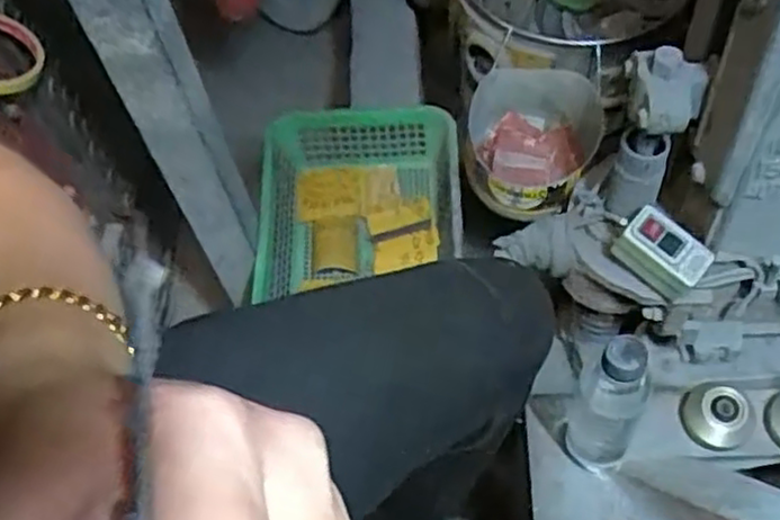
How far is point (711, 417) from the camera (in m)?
0.64
